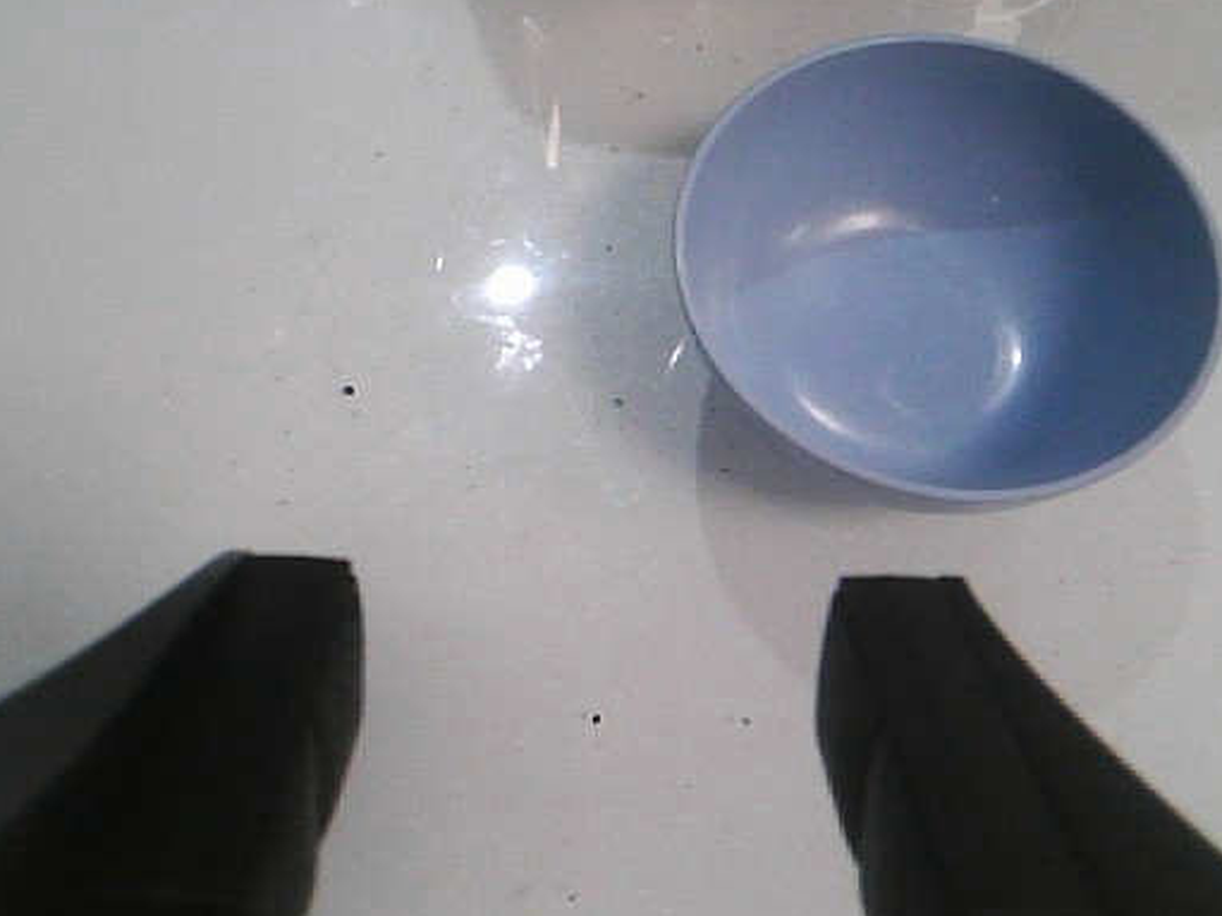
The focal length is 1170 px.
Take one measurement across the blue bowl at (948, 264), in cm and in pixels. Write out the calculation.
True size ≈ 13.3 cm
Edges: (701, 145), (1197, 393)
Size in pixels = √((1197 - 701)² + (393 - 145)²) = 555 px
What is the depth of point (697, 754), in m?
0.295
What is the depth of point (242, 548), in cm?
31.5
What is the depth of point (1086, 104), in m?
0.317
